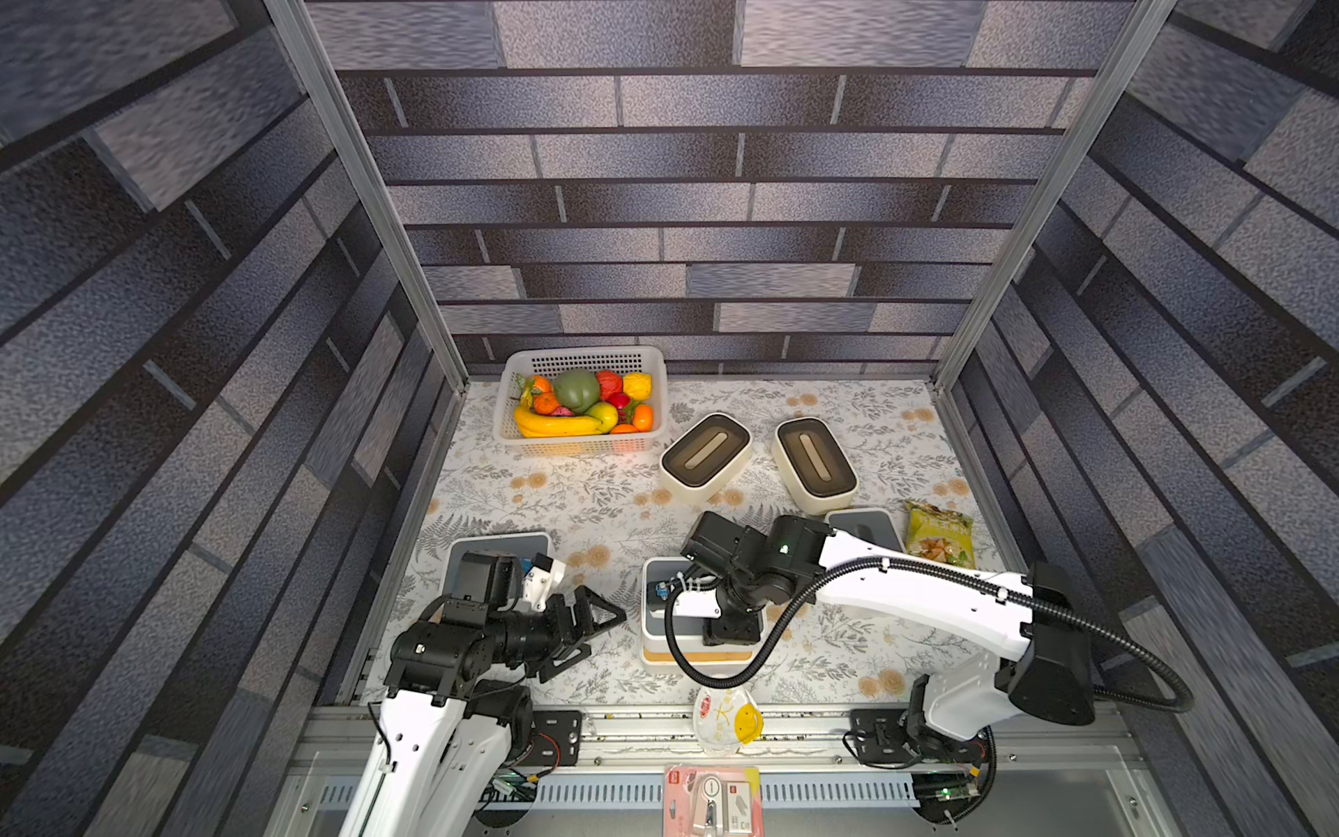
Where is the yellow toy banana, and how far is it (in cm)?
(531, 425), 102.0 cm
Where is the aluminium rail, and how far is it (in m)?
(792, 727), 0.781 m
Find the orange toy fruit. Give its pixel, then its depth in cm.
(643, 416), 108.5 cm
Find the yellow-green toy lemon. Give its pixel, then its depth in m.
(604, 411), 1.061 m
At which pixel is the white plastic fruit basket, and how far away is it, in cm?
(553, 400), 109.7 cm
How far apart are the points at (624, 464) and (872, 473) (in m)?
0.525
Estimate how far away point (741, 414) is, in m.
1.167
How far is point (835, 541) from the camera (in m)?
0.516
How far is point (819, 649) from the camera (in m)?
0.839
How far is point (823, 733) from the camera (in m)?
0.777
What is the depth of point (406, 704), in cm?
47.2
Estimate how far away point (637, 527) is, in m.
0.986
